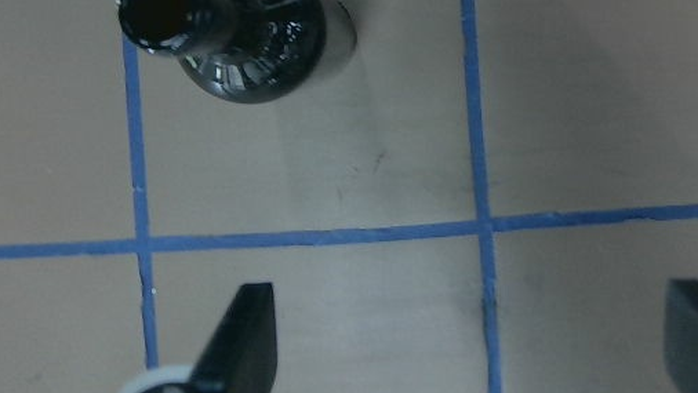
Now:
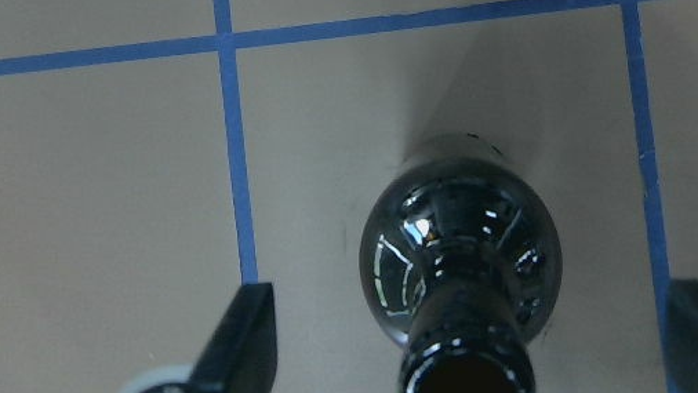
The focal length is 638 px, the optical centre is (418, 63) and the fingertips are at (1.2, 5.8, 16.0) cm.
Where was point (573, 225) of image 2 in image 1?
[404, 70]
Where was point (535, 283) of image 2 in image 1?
[294, 44]
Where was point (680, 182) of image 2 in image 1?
[495, 42]
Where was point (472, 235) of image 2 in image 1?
out of view
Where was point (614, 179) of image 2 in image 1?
[441, 37]
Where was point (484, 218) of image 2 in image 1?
out of view
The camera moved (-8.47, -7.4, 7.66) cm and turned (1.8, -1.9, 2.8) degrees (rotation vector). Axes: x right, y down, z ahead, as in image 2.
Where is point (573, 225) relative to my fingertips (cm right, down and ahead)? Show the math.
Same point in image 1: (404, 70)
Lens distortion: small
Corrected for the turn = (404, 70) rotated by (-1.8, 1.9, -2.8) degrees = (426, 90)
Parallax in x = 426 - 573 = -147 px
Pixels from centre = 426 - 418 = 8 px
Depth = (focal length * move right - pixels from centre * move ahead) / parallax = (638 * (-8.47) - 8 * 7.66) / (-147) = (-5403.86 - 61.28) / (-147) = -5465.14 / (-147) = 37.2 cm
Right of the camera = (x - centre x) * depth / focal length = (573 - 418) * 37.2 / 638 = 9.0 cm
Down from the camera = (y - centre y) * depth / focal length = (225 - 63) * 37.2 / 638 = 9.4 cm
From the fingertips = (right, down, depth) - fingertips = (9.0, 9.4, 37.2) - (1.2, 5.8, 16.0) = (7.8, 3.6, 21.2) cm
Between the fingers? no
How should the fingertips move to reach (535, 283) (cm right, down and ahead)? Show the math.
Same point in image 1: (294, 44)
Lens distortion: small
Corrected for the turn = (294, 44) rotated by (-1.8, 1.9, -2.8) degrees = (316, 70)
Parallax in x = 316 - 535 = -219 px
Pixels from centre = 316 - 418 = -102 px
Depth = (focal length * move right - pixels from centre * move ahead) / parallax = (638 * (-8.47) - (-102) * 7.66) / (-219) = (-5403.86 - (-781.32)) / (-219) = -4622.54 / (-219) = 21.1 cm
Right of the camera = (x - centre x) * depth / focal length = (535 - 418) * 21.1 / 638 = 3.9 cm
Down from the camera = (y - centre y) * depth / focal length = (283 - 63) * 21.1 / 638 = 7.3 cm
From the fingertips = (right, down, depth) - fingertips = (3.9, 7.3, 21.1) - (1.2, 5.8, 16.0) = (2.7, 1.5, 5.1) cm
Between the fingers? no
